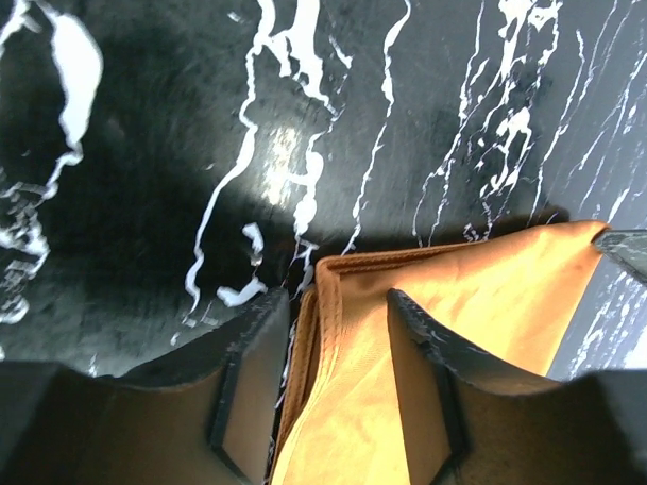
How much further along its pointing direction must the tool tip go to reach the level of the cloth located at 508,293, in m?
It's 0.053 metres.

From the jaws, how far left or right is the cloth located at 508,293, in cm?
It comes to 9.8 centimetres to the right.

